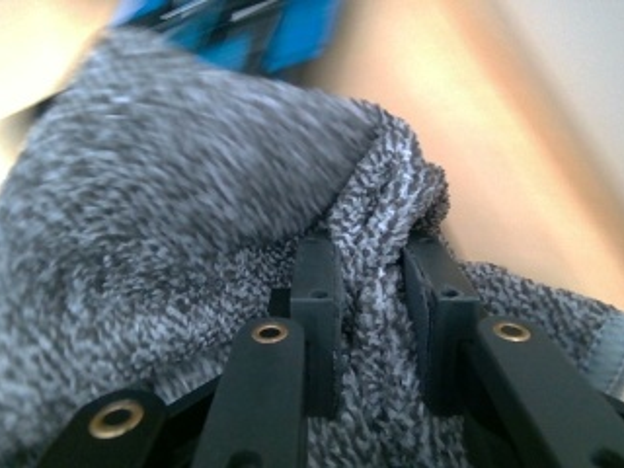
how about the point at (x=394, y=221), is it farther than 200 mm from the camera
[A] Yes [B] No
B
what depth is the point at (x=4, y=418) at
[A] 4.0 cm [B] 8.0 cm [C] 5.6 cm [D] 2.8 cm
B
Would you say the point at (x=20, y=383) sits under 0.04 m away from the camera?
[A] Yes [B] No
B
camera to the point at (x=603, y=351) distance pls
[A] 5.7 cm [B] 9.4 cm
B
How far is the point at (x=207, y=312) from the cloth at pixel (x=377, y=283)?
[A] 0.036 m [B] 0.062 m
A
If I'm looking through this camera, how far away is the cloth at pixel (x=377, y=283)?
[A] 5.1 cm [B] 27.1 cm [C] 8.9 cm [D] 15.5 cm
C
